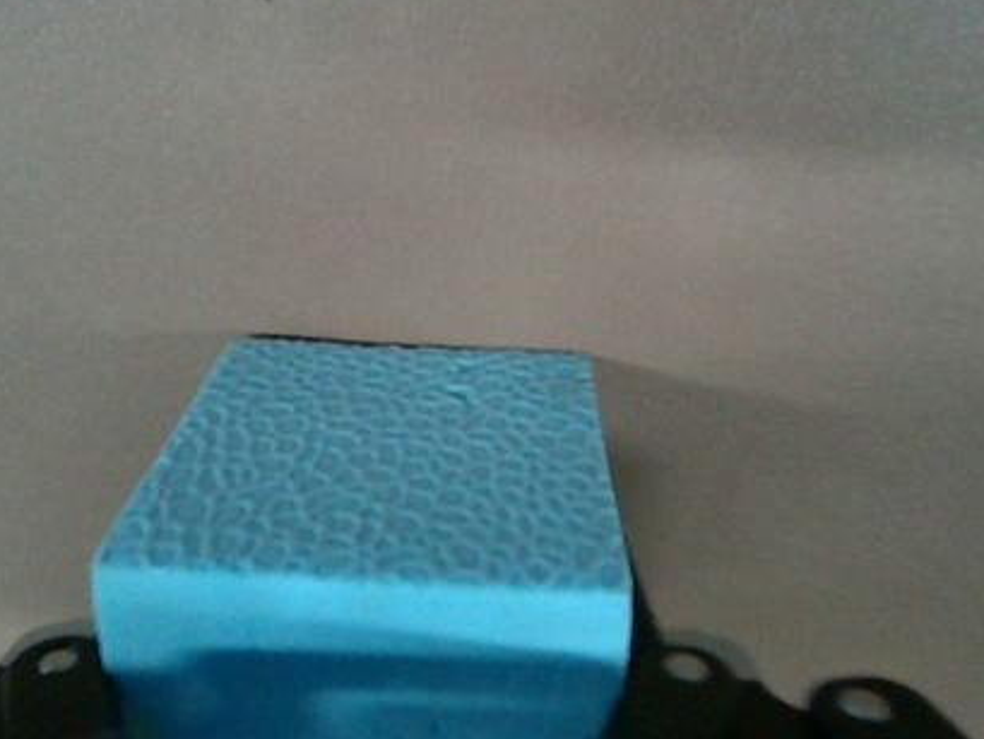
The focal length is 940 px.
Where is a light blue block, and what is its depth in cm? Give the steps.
Position in the image: (364, 564)
Opposite edges: (94, 575), (628, 580)
Apparent size = √((628 - 94)² + (580 - 575)²) = 534 px
Real size ≈ 6.0 cm
Distance = focal length · real size / apparent size = 940 · 6.0 / 534 = 10.6 cm
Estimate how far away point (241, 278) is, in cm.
15.3
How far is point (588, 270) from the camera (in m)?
0.146
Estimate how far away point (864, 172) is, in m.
0.136
